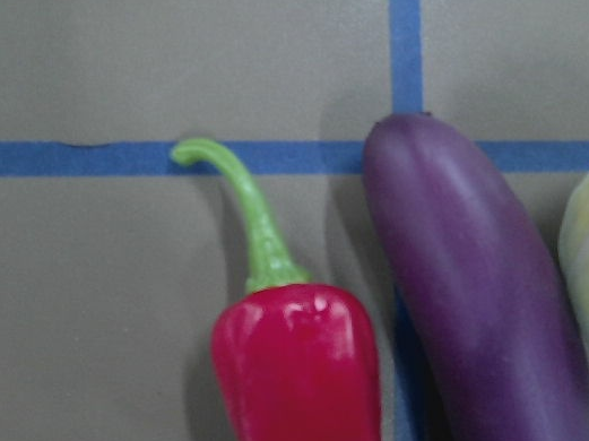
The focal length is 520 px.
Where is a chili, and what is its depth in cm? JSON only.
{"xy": [300, 396], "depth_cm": 12.9}
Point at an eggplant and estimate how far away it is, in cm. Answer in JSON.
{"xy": [481, 317], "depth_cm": 13.3}
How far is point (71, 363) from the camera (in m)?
0.156
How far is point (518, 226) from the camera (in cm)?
13.6
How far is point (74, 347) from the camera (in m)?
0.156
